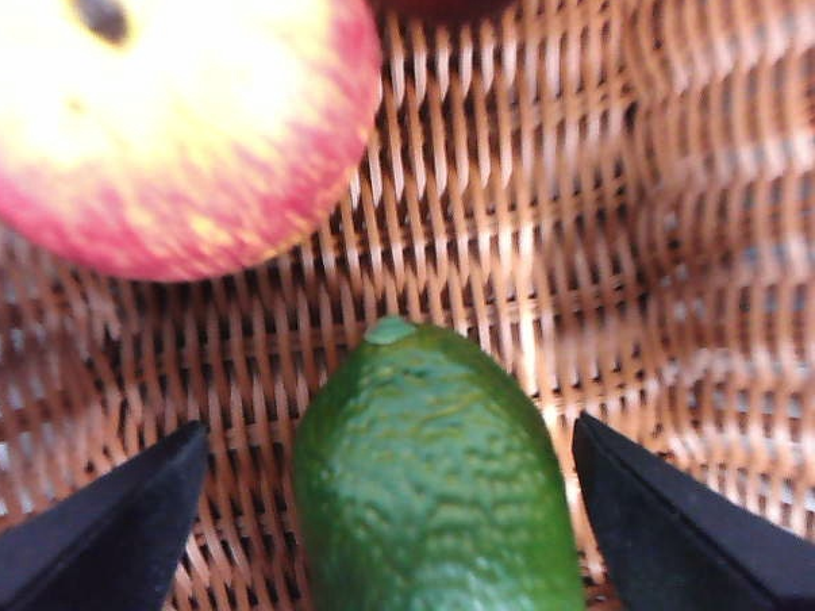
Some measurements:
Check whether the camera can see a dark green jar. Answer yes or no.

No.

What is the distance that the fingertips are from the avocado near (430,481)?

Around 1.0 in.

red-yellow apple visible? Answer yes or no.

Yes.

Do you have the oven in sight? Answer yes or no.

No.

